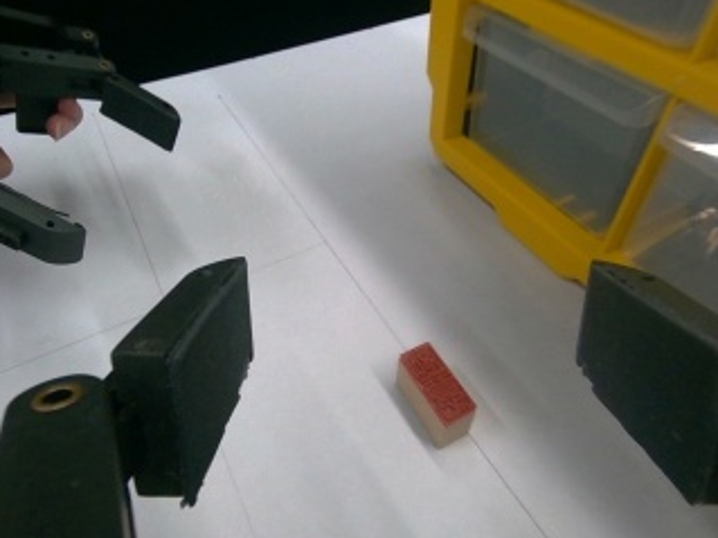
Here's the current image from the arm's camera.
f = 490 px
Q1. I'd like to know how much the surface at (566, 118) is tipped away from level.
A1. 88 deg.

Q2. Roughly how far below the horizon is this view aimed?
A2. 48 deg.

